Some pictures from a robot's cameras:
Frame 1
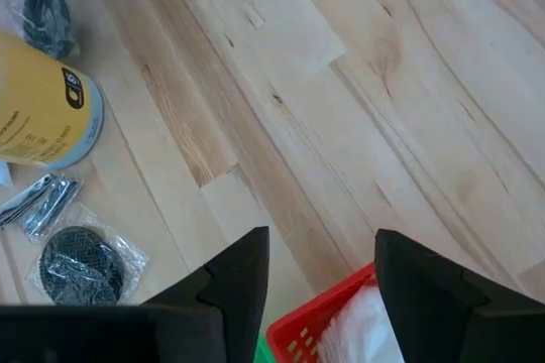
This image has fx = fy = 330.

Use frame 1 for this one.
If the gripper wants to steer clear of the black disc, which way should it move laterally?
Right
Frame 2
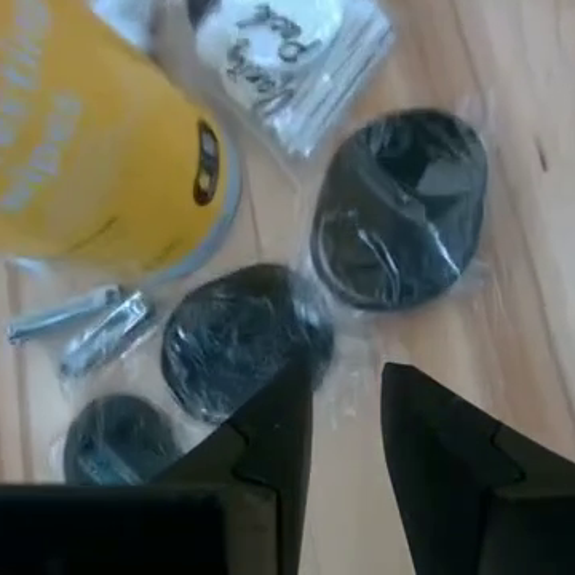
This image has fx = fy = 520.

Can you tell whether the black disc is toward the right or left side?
Right
